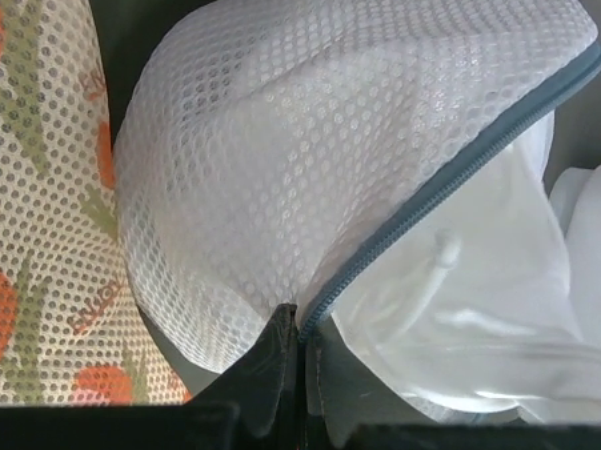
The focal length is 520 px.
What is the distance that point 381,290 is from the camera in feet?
0.632

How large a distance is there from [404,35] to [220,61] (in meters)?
0.051

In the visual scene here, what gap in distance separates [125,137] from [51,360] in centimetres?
6.9

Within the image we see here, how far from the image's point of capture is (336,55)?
13.5 cm

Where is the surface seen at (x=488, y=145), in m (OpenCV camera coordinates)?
(0.040, -0.017, 0.113)

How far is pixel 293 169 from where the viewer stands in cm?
13.4

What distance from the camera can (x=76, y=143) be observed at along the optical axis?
0.137m

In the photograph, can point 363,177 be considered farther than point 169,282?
No

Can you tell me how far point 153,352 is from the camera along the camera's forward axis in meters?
0.184

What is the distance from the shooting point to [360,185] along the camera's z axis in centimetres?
12.5

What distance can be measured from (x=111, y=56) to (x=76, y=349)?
0.100m

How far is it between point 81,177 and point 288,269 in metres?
0.062

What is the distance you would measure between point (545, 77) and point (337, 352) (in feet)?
0.250

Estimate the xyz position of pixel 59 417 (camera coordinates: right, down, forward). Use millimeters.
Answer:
(-16, 13, 34)

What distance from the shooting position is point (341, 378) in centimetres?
9.0

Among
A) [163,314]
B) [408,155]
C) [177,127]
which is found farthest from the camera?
[163,314]

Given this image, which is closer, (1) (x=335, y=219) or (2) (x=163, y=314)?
(1) (x=335, y=219)

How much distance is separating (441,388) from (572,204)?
262mm

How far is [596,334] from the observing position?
0.379m

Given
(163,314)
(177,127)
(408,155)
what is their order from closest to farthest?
(408,155)
(177,127)
(163,314)

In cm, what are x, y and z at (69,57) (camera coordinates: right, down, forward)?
(-5.7, -4.2, 13.1)

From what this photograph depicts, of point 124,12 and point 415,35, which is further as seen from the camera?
point 124,12

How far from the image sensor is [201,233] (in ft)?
0.468
